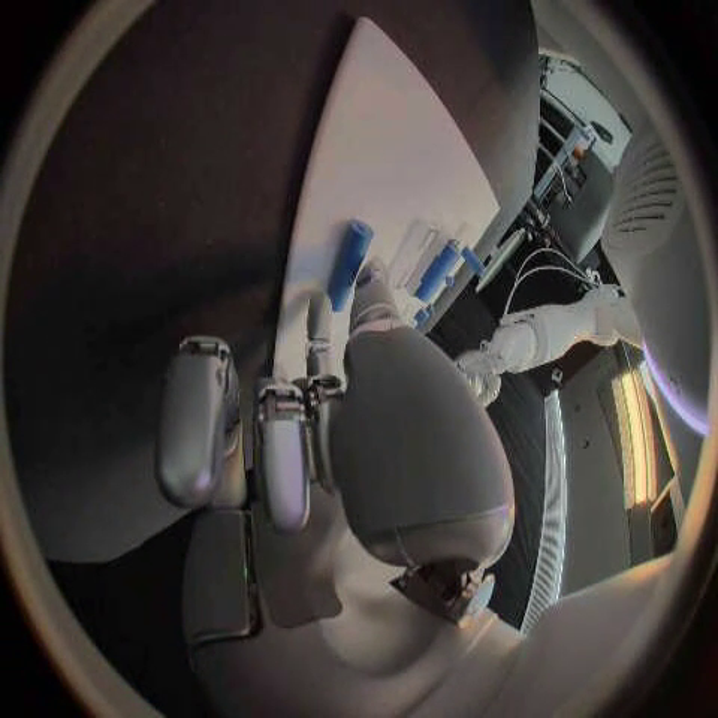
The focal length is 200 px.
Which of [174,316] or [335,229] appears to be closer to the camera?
[174,316]

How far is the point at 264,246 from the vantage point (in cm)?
9.1

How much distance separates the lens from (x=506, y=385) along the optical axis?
1.754 metres

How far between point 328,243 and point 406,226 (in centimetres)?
7.6

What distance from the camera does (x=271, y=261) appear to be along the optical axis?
0.101 metres

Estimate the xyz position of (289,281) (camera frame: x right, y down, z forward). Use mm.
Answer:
(-39, -36, 114)

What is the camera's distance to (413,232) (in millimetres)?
161

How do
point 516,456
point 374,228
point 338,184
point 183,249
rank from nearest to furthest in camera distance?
point 183,249, point 338,184, point 374,228, point 516,456

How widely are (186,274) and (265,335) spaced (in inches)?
2.81

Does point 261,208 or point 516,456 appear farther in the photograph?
point 516,456

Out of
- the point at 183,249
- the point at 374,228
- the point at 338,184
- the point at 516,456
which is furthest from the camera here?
the point at 516,456

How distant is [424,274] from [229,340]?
187 millimetres

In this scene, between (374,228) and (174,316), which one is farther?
(374,228)

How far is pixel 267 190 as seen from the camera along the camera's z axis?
0.237 feet

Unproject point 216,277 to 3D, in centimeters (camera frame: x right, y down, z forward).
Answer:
(-6.8, -3.2, 8.2)

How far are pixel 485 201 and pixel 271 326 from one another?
300mm

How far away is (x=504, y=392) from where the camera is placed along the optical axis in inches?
66.17

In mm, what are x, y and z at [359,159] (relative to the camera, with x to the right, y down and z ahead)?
(3, -82, 85)

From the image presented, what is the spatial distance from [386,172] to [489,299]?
2.693m

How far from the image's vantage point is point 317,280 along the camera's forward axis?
0.424 feet

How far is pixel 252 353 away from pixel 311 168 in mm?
109

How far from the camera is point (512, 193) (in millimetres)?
286

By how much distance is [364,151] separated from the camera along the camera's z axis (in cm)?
8.2
